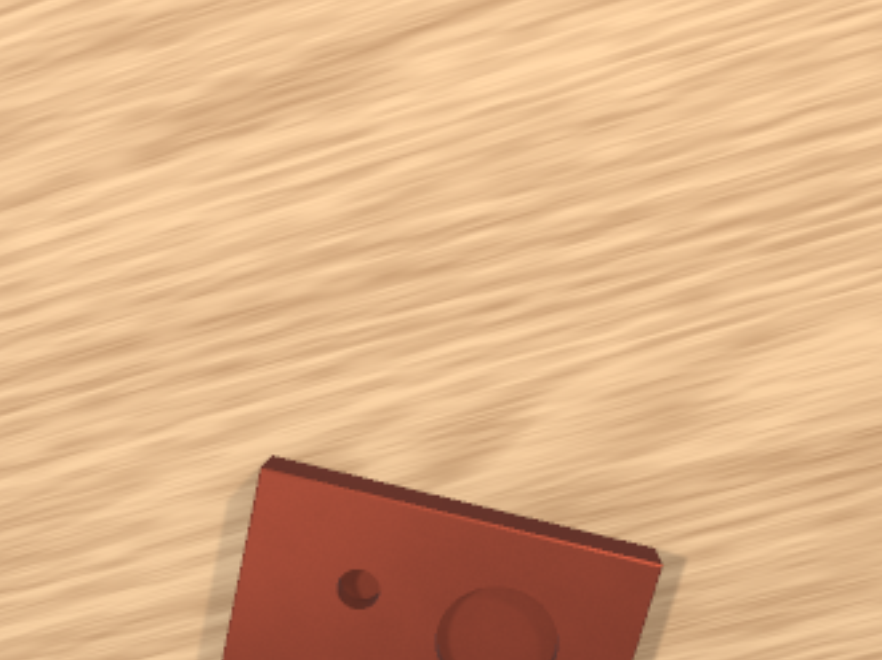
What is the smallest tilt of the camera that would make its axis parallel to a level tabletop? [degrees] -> 81 degrees
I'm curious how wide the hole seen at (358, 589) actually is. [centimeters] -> 1 cm
